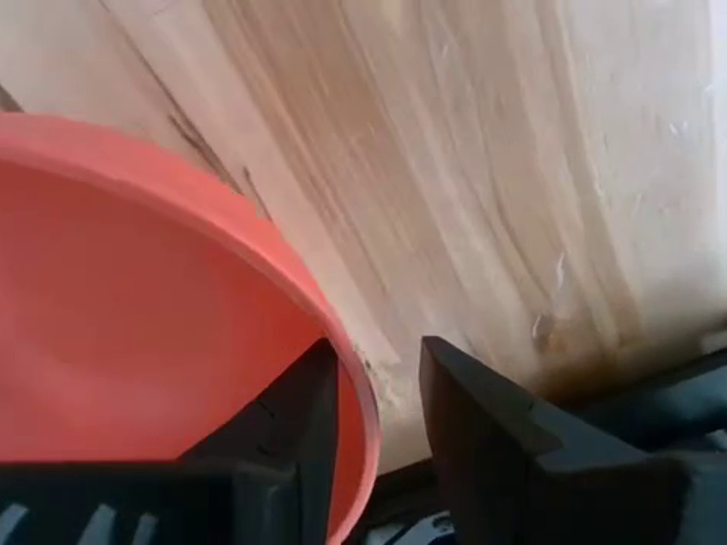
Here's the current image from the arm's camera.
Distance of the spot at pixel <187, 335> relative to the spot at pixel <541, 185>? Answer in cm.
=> They're about 11.7 centimeters apart.
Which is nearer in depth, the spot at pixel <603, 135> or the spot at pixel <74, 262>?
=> Pretty sure it's the spot at pixel <74, 262>.
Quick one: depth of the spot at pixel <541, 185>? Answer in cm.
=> Its depth is about 15.8 centimeters.
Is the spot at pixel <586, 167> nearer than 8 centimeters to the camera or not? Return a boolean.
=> False
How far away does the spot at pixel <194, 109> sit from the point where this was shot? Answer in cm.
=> Estimated at 13.1 centimeters.
